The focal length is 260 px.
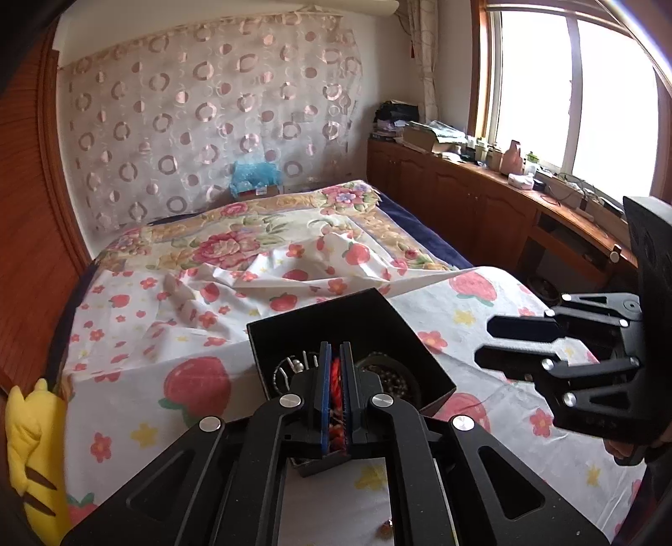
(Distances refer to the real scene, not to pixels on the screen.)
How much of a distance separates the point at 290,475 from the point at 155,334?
1.628 feet

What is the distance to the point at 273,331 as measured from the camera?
21.8 cm

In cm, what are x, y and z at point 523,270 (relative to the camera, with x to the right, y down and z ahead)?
(106.3, -8.6, 117.9)

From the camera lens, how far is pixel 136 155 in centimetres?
122.0

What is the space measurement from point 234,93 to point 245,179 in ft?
2.20

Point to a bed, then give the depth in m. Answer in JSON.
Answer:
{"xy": [294, 252], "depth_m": 0.884}

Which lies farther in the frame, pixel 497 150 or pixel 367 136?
pixel 367 136

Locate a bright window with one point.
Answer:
(567,84)

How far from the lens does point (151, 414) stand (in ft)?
0.60

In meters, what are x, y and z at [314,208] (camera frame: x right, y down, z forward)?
(-0.101, -0.370, 1.198)

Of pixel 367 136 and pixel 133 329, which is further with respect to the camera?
pixel 367 136

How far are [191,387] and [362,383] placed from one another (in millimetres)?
207

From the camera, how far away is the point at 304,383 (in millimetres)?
92

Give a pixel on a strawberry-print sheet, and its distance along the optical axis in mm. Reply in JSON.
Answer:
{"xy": [189, 336], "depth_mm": 460}

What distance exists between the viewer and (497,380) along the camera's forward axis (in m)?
0.22

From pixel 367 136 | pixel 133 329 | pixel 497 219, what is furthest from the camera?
pixel 367 136

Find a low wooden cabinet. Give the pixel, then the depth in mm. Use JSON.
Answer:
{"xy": [462, 202], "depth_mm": 1331}

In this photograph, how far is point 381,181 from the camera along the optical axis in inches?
78.32

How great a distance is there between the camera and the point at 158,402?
19.3 cm

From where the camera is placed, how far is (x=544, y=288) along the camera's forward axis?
1201 mm

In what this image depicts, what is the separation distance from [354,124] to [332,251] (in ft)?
5.18
